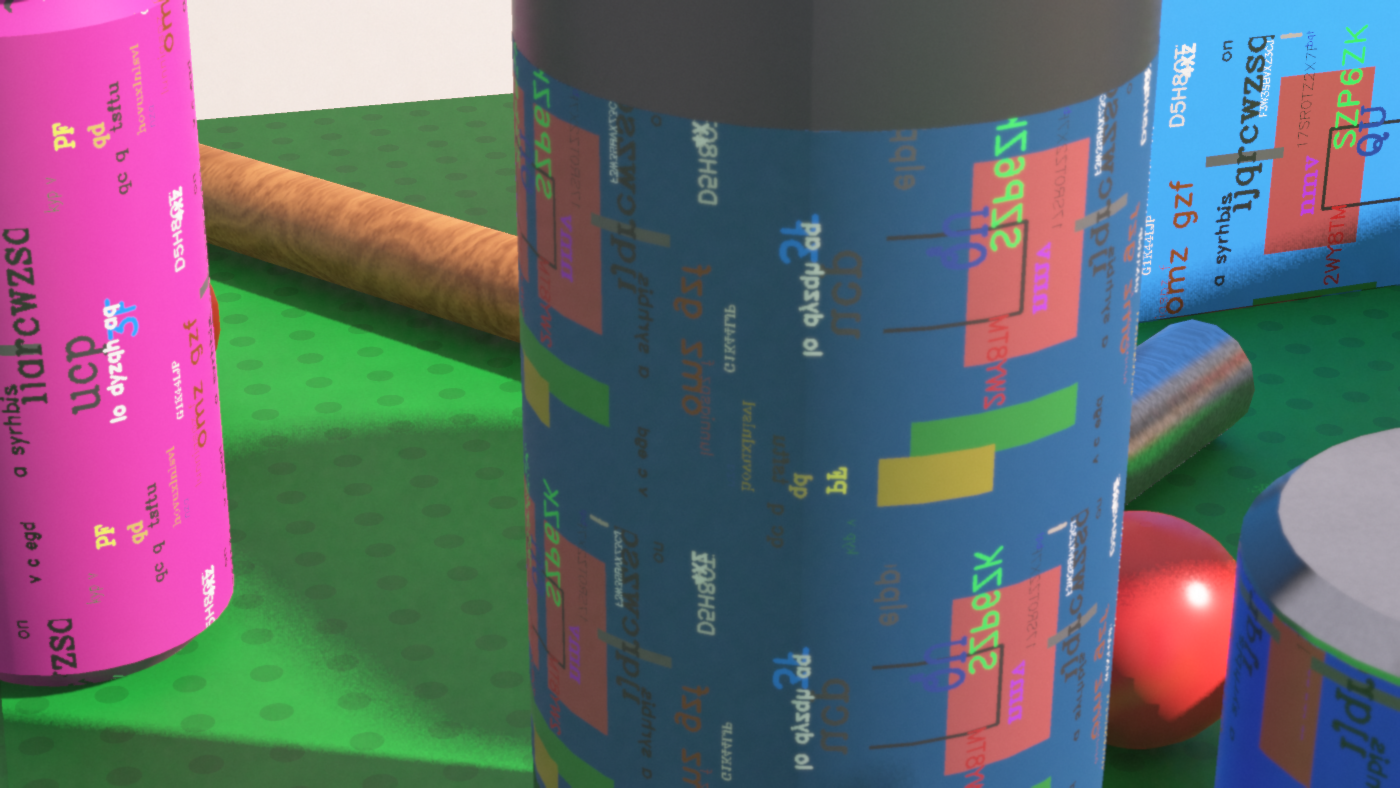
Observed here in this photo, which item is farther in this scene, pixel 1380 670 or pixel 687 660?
pixel 687 660

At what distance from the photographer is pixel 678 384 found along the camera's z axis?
1.127 feet

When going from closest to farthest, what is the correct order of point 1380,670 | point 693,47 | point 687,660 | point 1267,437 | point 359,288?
point 1380,670 → point 693,47 → point 687,660 → point 1267,437 → point 359,288

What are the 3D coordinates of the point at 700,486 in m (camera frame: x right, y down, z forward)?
(0.000, 0.012, 0.348)

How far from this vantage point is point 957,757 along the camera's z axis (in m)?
0.365

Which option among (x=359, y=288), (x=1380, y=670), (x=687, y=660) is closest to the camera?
(x=1380, y=670)

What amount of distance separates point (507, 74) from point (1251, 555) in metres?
0.760

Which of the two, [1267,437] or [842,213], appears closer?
[842,213]

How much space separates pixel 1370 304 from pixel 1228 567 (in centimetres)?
22.5

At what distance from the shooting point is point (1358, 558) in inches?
11.57

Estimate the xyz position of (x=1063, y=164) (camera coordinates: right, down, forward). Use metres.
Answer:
(0.046, -0.029, 0.336)

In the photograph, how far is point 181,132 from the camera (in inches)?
18.74

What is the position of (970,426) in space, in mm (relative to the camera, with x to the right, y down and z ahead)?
(35, 4, 344)

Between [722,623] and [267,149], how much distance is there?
0.456m

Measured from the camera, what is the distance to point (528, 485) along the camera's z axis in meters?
0.382

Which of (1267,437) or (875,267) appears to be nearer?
(875,267)

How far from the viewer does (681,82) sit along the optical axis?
32.6cm

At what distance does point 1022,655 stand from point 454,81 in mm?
698

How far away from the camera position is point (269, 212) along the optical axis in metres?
0.679

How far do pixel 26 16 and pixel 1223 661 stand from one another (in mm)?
233

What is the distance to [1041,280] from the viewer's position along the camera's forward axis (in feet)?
1.117

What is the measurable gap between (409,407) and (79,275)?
15.9 cm

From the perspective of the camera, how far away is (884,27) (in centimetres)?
31.8
